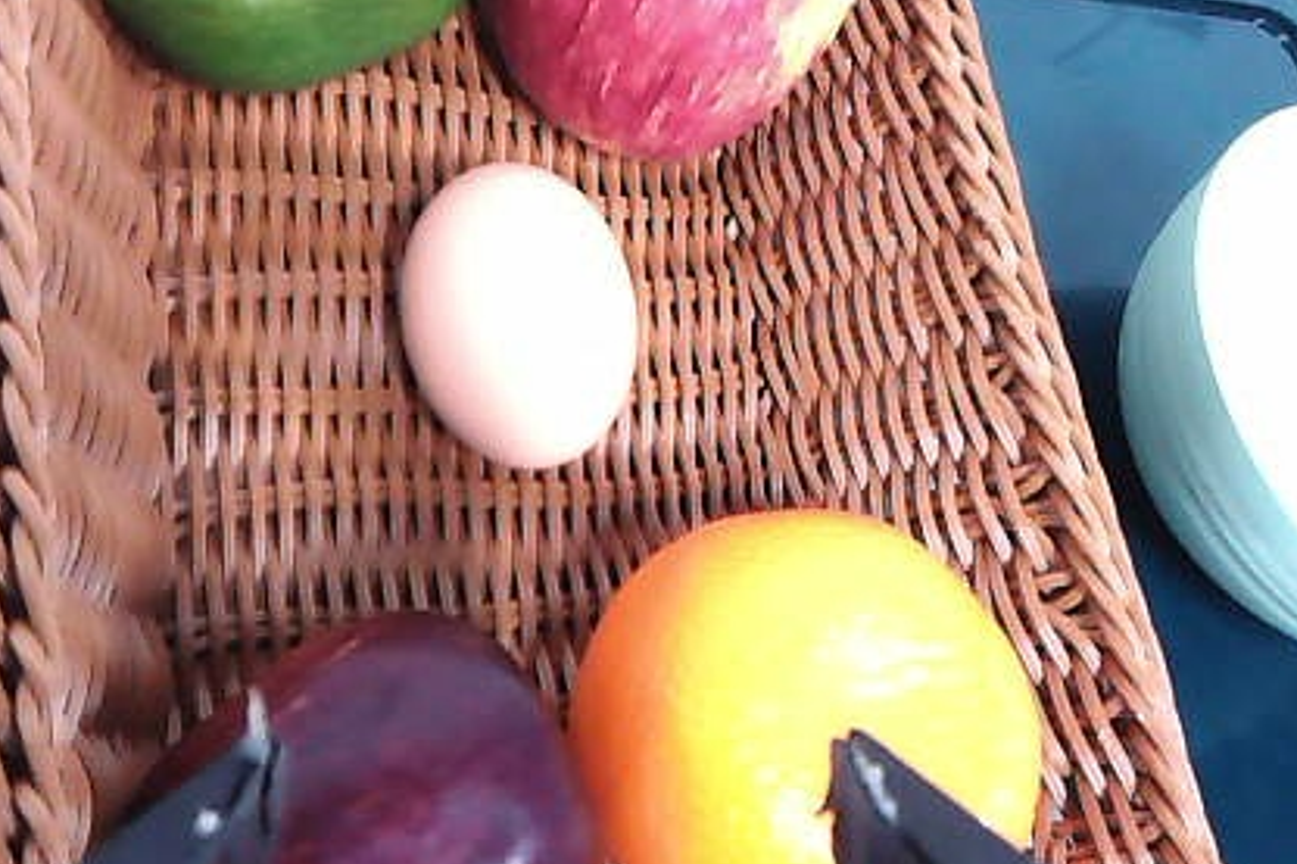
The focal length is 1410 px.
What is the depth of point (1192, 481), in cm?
31.3
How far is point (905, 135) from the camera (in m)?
0.297
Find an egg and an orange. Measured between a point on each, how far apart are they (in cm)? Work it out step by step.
Egg: at (519, 322), depth ≈ 25.4 cm
Orange: at (784, 628), depth ≈ 22.4 cm
Gap in the image plane ≈ 6.7 cm
Depth gap = 25.4 - 22.4 = 3.0 cm
Total distance = √(gap in the image plane² + depth gap²) = √(6.7² + 3.0²) = 7.3 cm
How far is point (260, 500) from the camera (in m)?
0.258
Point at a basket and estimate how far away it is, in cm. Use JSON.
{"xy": [201, 469], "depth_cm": 25.6}
